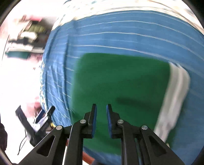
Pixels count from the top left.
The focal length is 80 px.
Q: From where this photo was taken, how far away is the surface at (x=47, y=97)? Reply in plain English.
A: About 39.8 cm from the camera.
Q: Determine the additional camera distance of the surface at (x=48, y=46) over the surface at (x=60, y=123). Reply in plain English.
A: The surface at (x=48, y=46) is farther by 7.7 cm.
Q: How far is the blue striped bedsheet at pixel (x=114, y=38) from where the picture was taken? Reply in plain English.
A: Its depth is about 17.4 cm.
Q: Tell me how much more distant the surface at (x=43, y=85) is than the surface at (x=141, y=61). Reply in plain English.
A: Around 29.8 cm, I think.
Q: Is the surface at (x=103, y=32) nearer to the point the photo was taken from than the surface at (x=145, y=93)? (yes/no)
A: no
